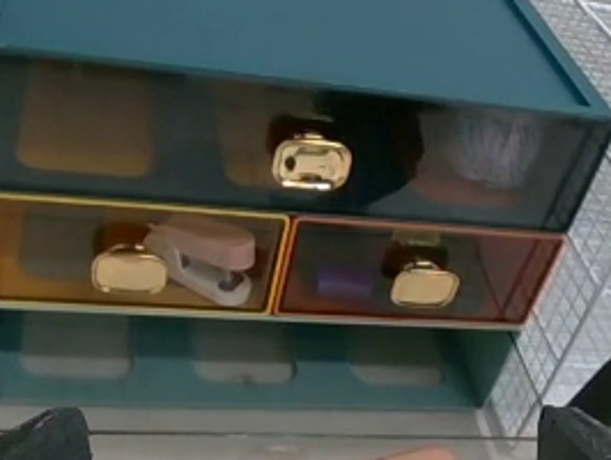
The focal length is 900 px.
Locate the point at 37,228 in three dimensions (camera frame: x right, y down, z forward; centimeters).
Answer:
(-13.5, 0.0, 46.1)

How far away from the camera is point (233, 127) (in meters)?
0.443

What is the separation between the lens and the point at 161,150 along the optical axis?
0.444 meters

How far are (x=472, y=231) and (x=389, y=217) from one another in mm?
49

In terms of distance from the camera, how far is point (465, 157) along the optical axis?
0.475 metres

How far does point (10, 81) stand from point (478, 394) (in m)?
0.360

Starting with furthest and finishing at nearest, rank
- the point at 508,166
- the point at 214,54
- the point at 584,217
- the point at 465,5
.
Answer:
the point at 465,5 > the point at 584,217 > the point at 508,166 > the point at 214,54

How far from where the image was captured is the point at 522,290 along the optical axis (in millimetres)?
539

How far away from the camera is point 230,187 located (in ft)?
1.518

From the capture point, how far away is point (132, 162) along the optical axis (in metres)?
0.446

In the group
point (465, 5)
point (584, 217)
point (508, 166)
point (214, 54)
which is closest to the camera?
point (214, 54)

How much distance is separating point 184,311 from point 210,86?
13.8 centimetres

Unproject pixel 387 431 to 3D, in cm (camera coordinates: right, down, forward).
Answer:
(5.3, 13.1, 57.6)

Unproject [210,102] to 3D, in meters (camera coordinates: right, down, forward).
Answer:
(-0.044, -0.059, 0.432)

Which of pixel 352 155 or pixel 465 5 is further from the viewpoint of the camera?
pixel 465 5

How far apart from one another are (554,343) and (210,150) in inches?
9.78

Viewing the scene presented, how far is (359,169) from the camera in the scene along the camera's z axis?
46.8 centimetres

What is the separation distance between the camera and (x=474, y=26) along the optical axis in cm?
53.9

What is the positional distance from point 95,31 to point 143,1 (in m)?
0.048

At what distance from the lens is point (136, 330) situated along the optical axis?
0.607 metres

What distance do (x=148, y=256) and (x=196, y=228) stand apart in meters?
0.029

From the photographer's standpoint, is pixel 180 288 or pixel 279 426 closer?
pixel 180 288

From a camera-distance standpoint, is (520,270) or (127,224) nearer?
(127,224)
